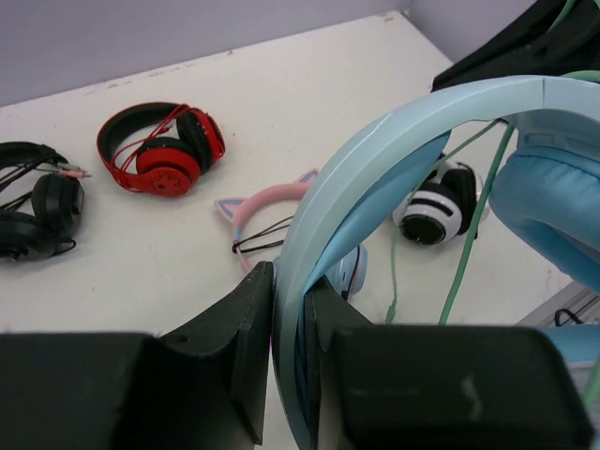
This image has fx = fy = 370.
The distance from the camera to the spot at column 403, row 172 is 4 inches.
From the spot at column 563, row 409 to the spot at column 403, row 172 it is 3 inches.
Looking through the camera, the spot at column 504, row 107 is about 4 inches away.
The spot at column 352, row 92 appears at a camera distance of 28 inches.
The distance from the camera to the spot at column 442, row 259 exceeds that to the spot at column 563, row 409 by 21 inches.
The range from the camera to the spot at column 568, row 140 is 5 inches.
